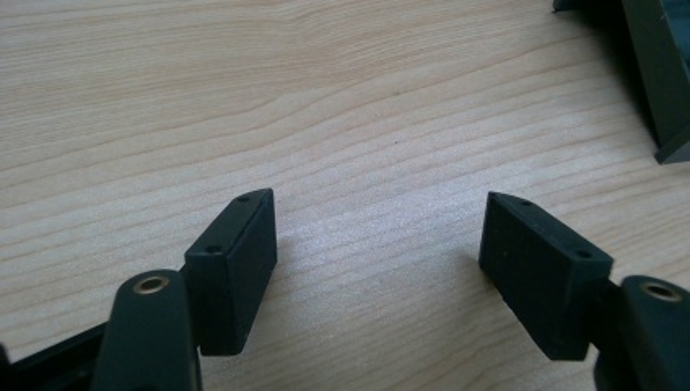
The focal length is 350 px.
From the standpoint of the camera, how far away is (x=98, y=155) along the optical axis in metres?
0.126

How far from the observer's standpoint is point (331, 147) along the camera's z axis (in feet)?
0.427

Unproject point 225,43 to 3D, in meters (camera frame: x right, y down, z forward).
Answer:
(-0.053, -0.068, 0.156)

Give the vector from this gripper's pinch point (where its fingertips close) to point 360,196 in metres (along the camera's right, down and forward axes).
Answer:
(-0.004, -0.007, 0.007)

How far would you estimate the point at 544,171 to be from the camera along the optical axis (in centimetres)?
12.6

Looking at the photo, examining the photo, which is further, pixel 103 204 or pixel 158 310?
pixel 103 204

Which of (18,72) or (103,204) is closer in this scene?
(103,204)

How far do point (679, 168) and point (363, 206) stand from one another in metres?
0.115

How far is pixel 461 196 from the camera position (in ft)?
0.398

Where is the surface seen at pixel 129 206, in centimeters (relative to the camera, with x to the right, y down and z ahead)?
(-7.2, 0.3, 11.7)

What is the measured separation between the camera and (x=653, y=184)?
0.405 feet

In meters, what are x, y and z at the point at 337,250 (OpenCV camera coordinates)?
(-0.002, 0.017, 0.111)

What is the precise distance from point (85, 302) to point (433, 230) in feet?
0.350

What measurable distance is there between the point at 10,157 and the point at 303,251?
112 millimetres

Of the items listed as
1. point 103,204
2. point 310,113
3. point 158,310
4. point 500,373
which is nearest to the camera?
point 158,310

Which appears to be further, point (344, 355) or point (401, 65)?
point (401, 65)

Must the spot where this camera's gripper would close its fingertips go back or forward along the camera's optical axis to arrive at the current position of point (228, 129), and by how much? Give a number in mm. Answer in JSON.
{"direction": "forward", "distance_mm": 20}

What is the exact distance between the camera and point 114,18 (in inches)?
6.43

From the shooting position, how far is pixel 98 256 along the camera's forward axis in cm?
10.8

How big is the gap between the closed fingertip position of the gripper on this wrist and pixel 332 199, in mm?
16

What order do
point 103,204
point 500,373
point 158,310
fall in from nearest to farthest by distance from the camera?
1. point 158,310
2. point 500,373
3. point 103,204

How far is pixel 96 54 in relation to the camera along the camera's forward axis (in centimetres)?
15.2

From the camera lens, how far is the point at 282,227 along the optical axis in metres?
0.115

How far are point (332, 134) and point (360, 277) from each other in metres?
0.055

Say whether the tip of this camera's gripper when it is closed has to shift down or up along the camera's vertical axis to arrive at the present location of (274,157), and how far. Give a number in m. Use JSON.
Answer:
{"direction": "up", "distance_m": 0.021}

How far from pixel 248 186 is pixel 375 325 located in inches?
2.43
